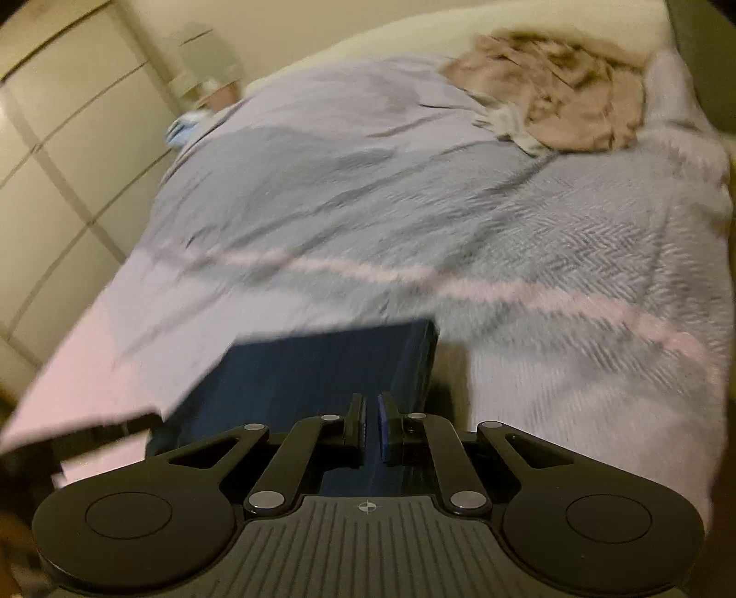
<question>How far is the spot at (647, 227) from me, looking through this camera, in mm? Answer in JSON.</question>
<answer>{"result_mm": 249}</answer>
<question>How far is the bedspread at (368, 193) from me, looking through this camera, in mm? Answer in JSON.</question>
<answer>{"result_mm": 516}</answer>
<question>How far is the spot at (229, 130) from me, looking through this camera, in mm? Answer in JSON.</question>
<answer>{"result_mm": 697}</answer>
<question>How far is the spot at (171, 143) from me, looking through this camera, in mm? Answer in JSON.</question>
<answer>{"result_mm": 1315}</answer>
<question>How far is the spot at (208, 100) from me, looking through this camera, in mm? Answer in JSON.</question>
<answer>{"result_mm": 1272}</answer>
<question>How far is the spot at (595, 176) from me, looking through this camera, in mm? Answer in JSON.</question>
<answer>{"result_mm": 336}</answer>
